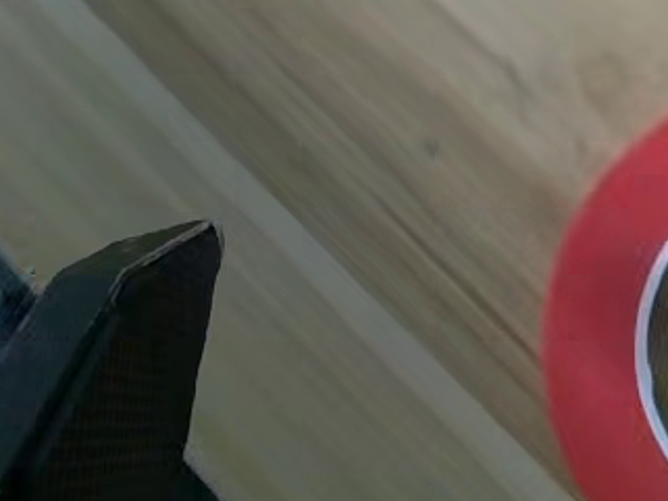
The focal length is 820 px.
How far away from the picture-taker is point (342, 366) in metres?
0.179

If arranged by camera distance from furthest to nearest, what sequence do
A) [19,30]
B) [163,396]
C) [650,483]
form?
[19,30], [650,483], [163,396]

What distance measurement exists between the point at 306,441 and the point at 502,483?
0.137ft

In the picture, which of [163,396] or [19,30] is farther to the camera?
[19,30]

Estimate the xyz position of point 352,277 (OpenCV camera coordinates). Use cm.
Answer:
(0.4, 0.6, 18.1)

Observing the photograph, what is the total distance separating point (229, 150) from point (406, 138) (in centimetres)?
4.1

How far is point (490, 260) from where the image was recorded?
172 mm

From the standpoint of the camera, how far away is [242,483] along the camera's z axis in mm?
185

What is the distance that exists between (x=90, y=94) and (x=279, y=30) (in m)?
0.048

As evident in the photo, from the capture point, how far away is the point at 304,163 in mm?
185

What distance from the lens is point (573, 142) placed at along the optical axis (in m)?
0.167

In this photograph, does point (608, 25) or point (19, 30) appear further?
point (19, 30)

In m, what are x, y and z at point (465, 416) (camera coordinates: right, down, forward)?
(0.028, 0.034, 0.173)

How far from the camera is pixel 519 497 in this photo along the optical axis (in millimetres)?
168

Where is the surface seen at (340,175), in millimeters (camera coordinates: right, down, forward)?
(2, -17, 183)

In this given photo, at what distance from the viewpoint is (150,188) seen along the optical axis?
194 mm

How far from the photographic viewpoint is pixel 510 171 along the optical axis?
17.1cm

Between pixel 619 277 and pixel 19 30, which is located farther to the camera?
pixel 19 30

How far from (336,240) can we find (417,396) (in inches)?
1.49

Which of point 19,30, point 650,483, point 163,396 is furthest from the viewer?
point 19,30

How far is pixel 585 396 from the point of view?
16.5cm

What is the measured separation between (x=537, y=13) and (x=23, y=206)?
0.414 ft

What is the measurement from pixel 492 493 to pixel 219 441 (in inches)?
2.35
